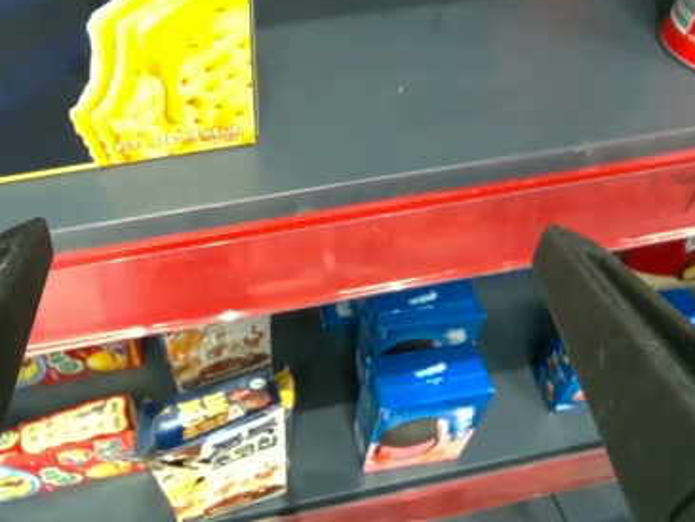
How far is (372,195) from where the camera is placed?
26.4 centimetres

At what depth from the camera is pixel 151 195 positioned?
0.25m

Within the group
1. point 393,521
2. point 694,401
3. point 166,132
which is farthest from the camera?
point 393,521

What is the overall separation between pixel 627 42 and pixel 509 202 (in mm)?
124

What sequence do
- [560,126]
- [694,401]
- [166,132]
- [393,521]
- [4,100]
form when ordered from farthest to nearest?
[393,521] → [560,126] → [166,132] → [4,100] → [694,401]

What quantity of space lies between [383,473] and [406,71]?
0.41 metres

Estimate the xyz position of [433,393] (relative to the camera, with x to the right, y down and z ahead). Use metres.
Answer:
(0.067, 0.107, 0.518)

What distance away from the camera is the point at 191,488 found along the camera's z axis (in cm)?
49.4

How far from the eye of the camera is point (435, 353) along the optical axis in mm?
544

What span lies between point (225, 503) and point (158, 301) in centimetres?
35.3

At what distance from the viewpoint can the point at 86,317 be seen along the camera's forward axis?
0.24 meters

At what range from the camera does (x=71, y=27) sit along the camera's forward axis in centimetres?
20.9

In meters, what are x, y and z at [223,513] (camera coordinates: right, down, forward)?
(-0.112, 0.229, 0.549)

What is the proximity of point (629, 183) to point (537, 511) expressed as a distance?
0.60 meters

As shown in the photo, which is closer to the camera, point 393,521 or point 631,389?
point 631,389

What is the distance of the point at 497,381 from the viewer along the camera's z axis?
2.178 ft

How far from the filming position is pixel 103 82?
0.746 feet

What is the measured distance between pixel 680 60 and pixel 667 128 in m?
0.06

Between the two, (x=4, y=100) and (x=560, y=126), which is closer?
(x=4, y=100)

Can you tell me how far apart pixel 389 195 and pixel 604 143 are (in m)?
0.10

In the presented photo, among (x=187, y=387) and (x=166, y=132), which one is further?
(x=187, y=387)

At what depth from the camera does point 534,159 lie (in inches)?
10.91

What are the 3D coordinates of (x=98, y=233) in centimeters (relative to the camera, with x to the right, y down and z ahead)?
(-9.9, -1.1, 23.5)
